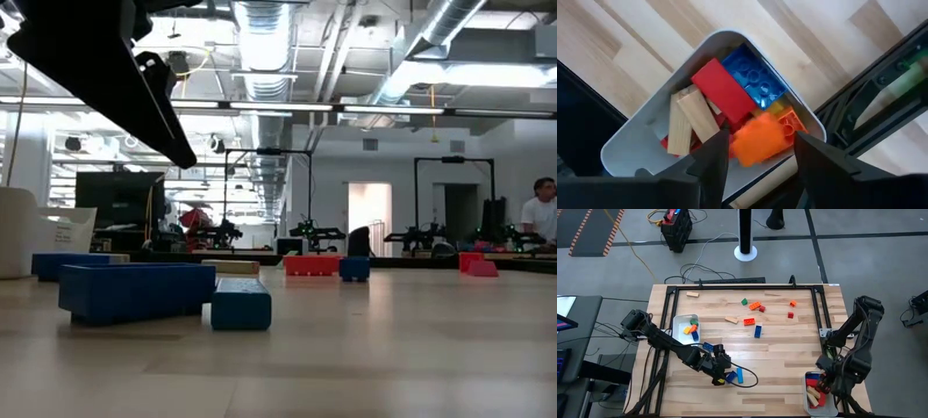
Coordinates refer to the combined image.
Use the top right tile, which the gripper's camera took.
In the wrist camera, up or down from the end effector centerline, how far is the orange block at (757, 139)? 3.9 centimetres down.
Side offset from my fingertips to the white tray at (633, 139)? 14.1 centimetres left.
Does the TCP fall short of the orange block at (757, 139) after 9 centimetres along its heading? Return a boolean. False
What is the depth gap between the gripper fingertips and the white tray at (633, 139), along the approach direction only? 9.3 centimetres.
